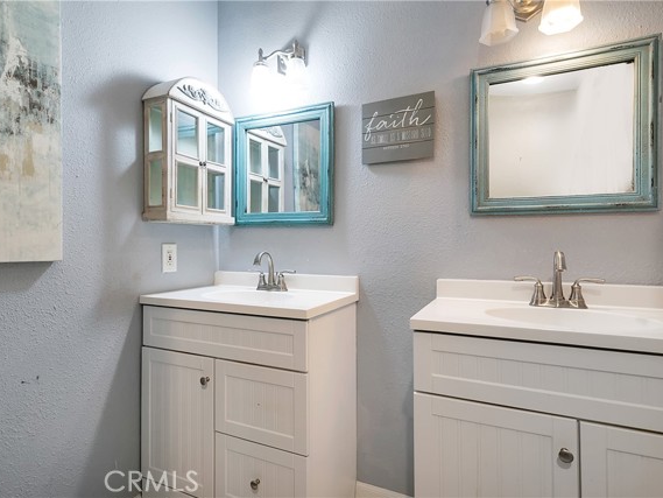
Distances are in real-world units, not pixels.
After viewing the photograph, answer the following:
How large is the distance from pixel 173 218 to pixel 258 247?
455 millimetres

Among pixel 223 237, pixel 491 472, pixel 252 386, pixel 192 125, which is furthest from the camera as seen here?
pixel 223 237

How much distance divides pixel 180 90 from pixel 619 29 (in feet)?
4.92

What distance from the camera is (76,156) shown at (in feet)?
4.12

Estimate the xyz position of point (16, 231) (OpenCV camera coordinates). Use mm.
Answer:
(-891, -49, 1066)

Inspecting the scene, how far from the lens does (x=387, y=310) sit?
60.7 inches

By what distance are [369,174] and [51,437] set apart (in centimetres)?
143

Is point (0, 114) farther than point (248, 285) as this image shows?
No

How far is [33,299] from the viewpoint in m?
1.14

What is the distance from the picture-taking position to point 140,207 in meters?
1.49

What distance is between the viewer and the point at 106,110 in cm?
136

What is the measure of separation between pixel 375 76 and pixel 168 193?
0.94 m

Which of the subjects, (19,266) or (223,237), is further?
(223,237)

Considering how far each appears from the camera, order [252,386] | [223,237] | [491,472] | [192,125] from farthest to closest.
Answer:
1. [223,237]
2. [192,125]
3. [252,386]
4. [491,472]

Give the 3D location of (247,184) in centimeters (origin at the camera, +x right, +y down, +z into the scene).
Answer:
(-39, -30, 180)

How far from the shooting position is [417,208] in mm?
1500

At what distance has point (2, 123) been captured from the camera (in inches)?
40.7

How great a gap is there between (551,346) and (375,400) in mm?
780

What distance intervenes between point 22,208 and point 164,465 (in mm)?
1022

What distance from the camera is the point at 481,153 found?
4.60ft

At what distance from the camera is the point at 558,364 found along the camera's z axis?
957 millimetres

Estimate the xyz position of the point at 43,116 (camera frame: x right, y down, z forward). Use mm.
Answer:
(-865, -399, 1134)
